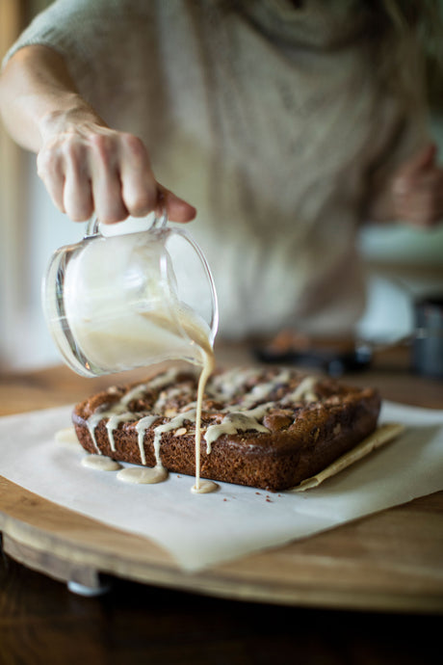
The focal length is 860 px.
What depth does the camera see the glass pitcher at <129, 300> at? Report lengths in mm. A rough figure will do. Just the number.
564
What's the z-distance of the cake crust at <234, 423> from the camera? Report lengths in mm. A rough figure will do. Just the number.
634
From the camera, how far is the point at <292, 456>? Report lengths in mm. A rough figure will do. Just the number.
613
What distance is there between the glass pitcher at <129, 300> and the cake crust at <234, 423>? Report lengths in mm. A rough figure will do. Just the number.
132
distance from camera to the point at <104, 441>? Report lengths in mm. A rough figure will do. Just the number.
669
Tell me the distance between the camera and the point at <41, 87>. Report lengths in mm. A rough figure will do. Just the number.
647
What's the camera depth reading for the point at <192, 280>? Report lengths in mm. A rough figure will do. Just the number.
621
